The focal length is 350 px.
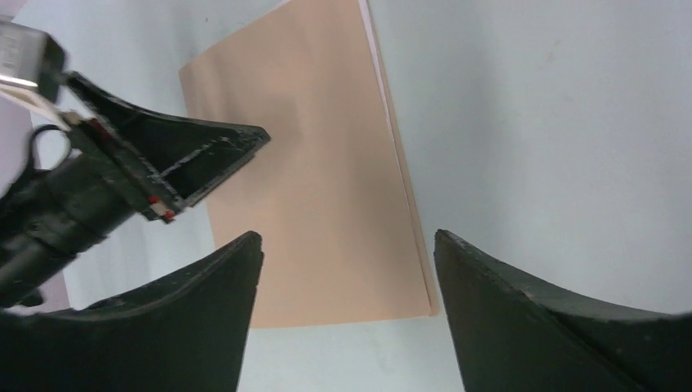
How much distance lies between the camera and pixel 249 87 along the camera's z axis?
0.381 metres

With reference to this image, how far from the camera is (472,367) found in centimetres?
10.5

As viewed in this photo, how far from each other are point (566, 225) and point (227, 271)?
23.7cm

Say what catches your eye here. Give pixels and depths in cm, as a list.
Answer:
- files (374, 41): 30.4 cm

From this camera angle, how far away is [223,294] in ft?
0.338

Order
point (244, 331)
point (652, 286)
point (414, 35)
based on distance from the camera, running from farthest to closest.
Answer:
1. point (414, 35)
2. point (652, 286)
3. point (244, 331)

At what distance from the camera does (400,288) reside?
315mm

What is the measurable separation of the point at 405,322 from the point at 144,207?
9.16 inches

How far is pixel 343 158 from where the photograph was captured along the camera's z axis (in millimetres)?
330

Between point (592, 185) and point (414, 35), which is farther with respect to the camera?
point (414, 35)

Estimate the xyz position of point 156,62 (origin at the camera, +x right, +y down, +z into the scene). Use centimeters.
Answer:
(-25.5, -17.9, 46.1)

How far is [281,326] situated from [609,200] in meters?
0.330

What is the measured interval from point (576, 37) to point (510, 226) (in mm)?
137

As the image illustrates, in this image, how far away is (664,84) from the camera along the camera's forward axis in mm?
213

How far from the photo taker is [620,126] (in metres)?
0.226

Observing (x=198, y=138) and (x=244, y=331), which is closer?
(x=244, y=331)

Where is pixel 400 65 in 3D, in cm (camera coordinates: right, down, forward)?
(4.3, -11.1, 29.5)

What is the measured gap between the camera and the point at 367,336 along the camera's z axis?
1.111ft
